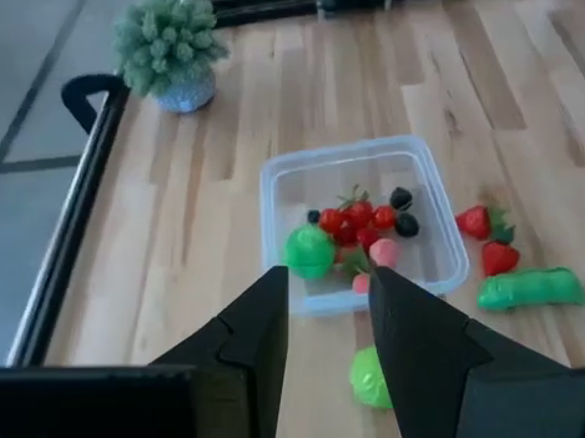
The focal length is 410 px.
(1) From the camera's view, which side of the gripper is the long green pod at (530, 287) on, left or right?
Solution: Right
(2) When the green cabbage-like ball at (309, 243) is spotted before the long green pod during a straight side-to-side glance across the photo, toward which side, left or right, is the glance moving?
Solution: Right
